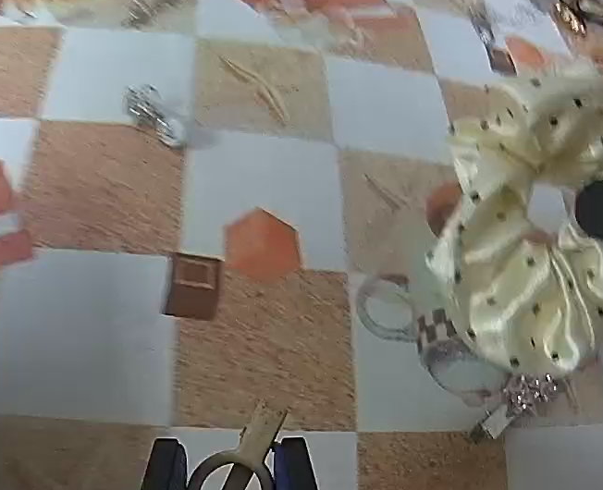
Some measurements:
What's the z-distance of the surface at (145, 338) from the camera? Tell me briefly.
Seen from the camera, the surface at (145, 338) lies at a depth of 7.6 inches.

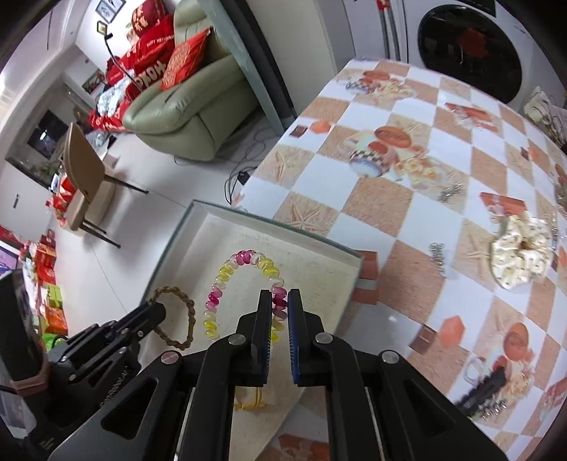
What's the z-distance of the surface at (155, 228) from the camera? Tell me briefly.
Seen from the camera, the surface at (155, 228) lies at a depth of 46.5 inches.

